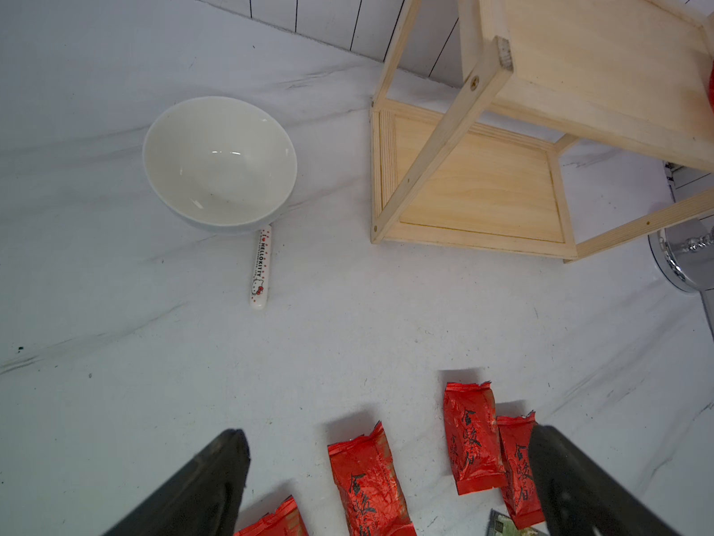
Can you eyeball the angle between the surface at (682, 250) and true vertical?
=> 83°
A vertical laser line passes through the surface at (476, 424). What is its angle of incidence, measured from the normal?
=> 3°
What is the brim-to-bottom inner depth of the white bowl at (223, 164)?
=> 56mm
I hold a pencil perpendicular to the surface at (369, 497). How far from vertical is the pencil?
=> 2°
